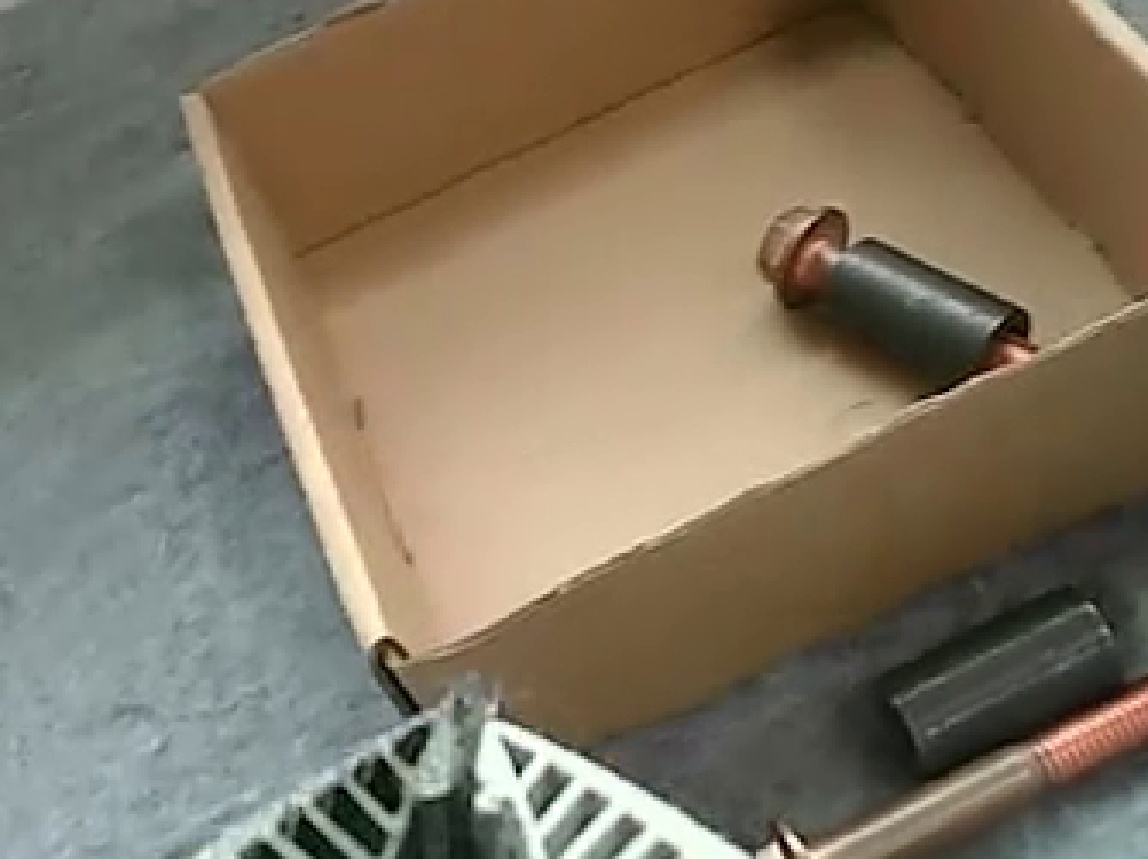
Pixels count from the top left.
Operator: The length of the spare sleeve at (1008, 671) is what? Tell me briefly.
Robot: About 34mm, I think.
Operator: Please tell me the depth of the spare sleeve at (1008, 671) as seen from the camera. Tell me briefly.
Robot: 234mm from the camera.
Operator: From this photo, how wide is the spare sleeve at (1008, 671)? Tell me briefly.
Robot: Approximately 17mm.
